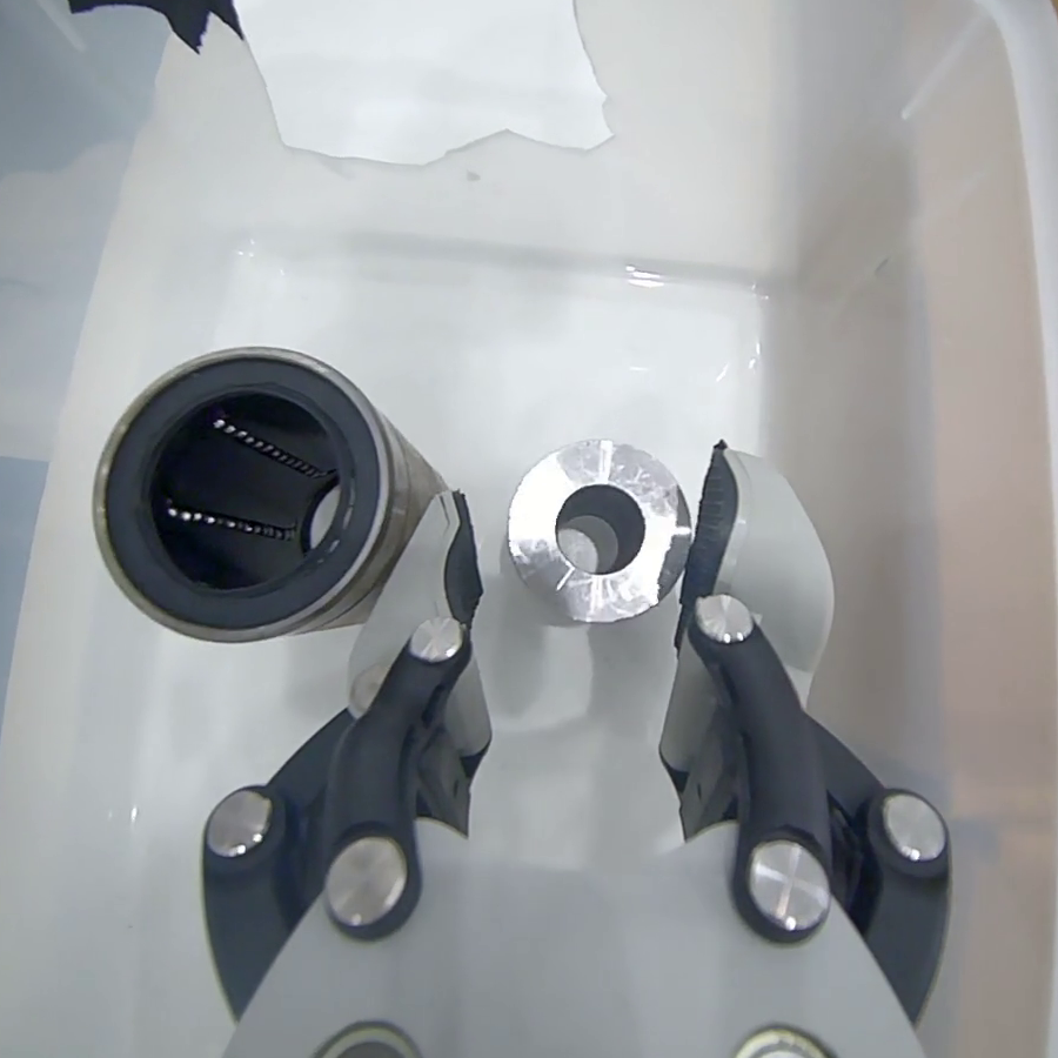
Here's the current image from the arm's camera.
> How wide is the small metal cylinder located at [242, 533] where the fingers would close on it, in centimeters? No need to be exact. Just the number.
5
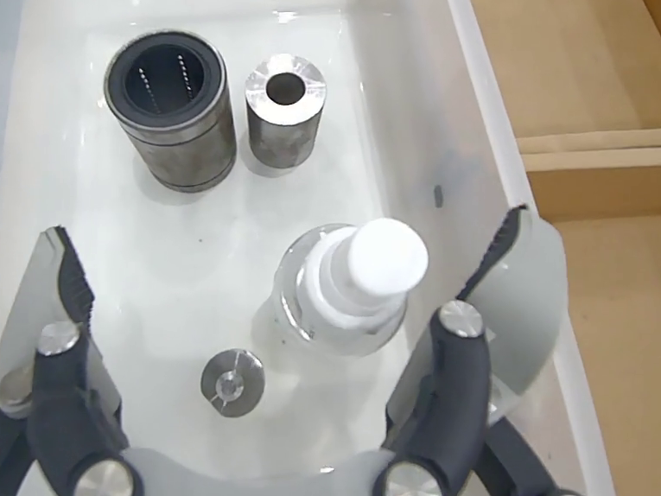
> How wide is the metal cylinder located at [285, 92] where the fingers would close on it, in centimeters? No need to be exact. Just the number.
3
